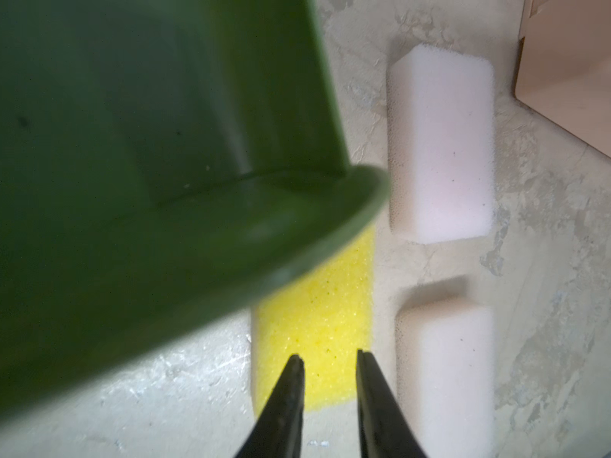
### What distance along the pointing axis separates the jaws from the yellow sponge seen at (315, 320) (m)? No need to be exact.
0.04 m

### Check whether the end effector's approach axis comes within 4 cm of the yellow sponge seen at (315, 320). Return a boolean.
true

